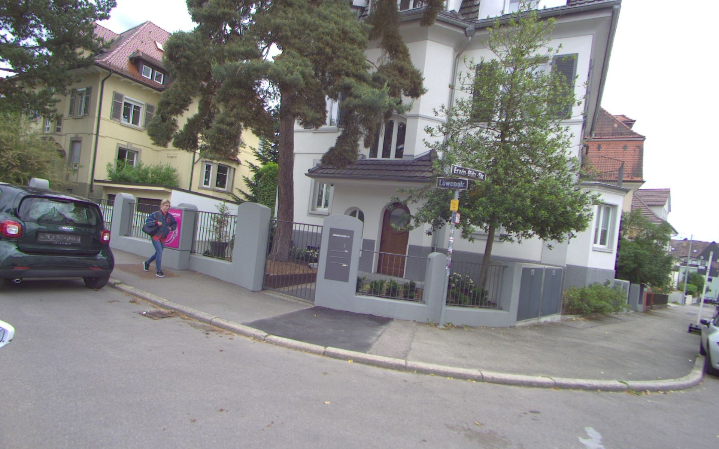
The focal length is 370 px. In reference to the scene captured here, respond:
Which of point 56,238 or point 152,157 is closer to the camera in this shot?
point 56,238

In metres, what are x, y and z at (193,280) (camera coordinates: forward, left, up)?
(8.02, 3.64, -0.95)

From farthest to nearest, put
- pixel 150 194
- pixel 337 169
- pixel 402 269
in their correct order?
pixel 150 194 → pixel 402 269 → pixel 337 169

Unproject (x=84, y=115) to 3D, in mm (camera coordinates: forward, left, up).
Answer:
(23760, 17785, 7383)

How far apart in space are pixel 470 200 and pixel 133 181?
72.4 ft

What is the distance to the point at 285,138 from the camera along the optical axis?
1046 cm

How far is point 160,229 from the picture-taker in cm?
799

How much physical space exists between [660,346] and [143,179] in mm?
25689

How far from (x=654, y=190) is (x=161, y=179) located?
5517cm

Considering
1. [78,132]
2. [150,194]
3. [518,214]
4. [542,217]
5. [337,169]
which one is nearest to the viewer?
[542,217]

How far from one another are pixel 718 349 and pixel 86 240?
37.5ft

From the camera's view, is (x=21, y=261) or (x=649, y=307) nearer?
(x=21, y=261)

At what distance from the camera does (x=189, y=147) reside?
11.7 m

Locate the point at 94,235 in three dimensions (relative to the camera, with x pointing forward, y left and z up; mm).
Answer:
(6219, 4487, -11)

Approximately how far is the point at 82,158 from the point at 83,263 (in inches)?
895

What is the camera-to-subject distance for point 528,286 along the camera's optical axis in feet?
27.8

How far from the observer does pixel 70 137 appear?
24.6m

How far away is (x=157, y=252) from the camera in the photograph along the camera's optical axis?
7.90 m

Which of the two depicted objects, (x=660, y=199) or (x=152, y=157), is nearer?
(x=152, y=157)

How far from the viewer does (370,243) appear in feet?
39.7

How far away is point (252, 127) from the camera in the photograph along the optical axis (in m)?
6.79

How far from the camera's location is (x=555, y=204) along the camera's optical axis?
7.07 metres

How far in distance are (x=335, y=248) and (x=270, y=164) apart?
53.4ft
